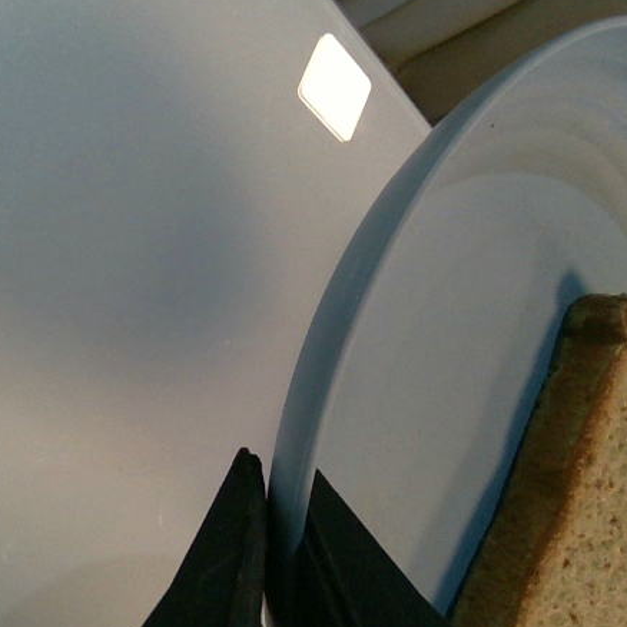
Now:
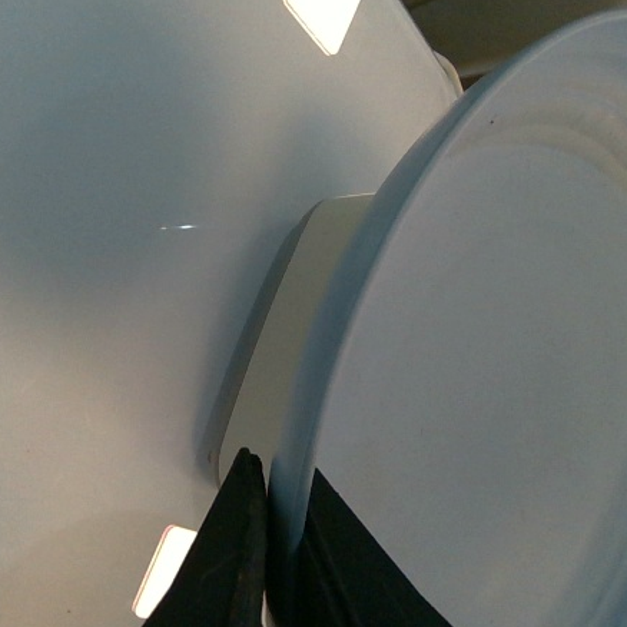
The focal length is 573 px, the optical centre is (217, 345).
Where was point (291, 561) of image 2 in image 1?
on the gripper
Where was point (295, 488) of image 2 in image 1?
on the gripper
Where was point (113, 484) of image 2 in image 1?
hidden
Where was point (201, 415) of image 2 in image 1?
hidden
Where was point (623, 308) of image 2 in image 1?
out of view
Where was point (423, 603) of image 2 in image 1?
on the gripper
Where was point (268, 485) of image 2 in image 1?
on the gripper
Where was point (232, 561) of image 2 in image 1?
on the gripper
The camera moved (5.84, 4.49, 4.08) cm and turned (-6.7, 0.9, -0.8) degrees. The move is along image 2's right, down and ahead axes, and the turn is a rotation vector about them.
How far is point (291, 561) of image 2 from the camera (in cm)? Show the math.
In image 1: it moves with the camera, so can't triangulate
Depth by eye ≈ 8.1 cm
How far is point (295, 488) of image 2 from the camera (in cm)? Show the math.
In image 1: it moves with the camera, so can't triangulate
Depth by eye ≈ 8.6 cm
